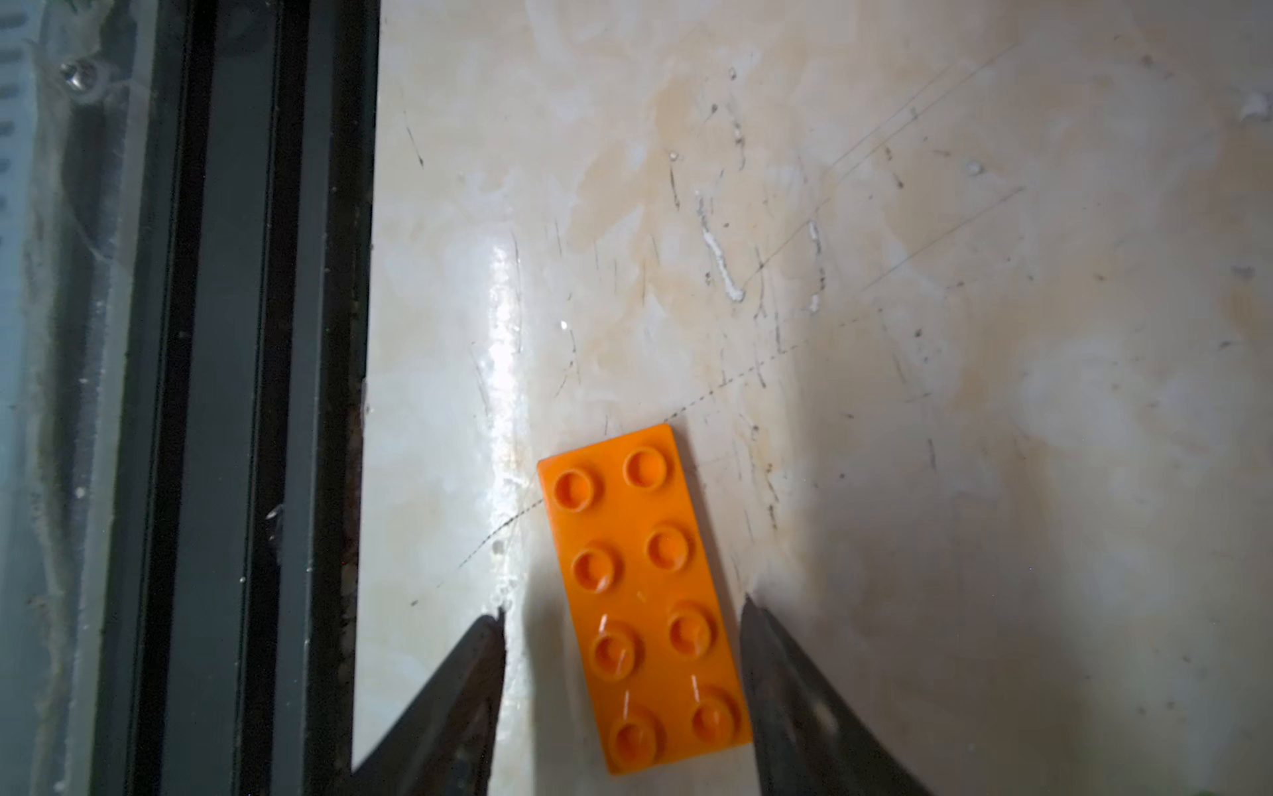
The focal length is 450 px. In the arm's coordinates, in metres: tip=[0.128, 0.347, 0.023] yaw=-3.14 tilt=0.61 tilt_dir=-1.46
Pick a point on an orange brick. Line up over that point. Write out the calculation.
Orange brick: pixel (644, 601)
Where the gripper would land: (624, 638)
Gap right in the image ≈ 0.004 m
Gap up in the image ≈ 0.007 m
Image right, in the arm's axes = (cos(yaw), sin(yaw)) = (cos(-3.14), sin(-3.14)) = (-1.000, -0.002)
Image up, in the arm's axes = (-sin(yaw), cos(yaw)) = (0.002, -1.000)
Move = gap right · image right + gap up · image up = 0.004 · (-1.000, -0.002) + 0.007 · (0.002, -1.000) = (-0.004, -0.007) m
Goal = tip + move = (0.128, 0.347) + (-0.004, -0.007) = (0.124, 0.340) m
Distance to move = √((-0.004)² + (-0.007)²) = 0.008 m
Lined up before moving (within 0.02 m)? 0.008 < 0.02, so yes
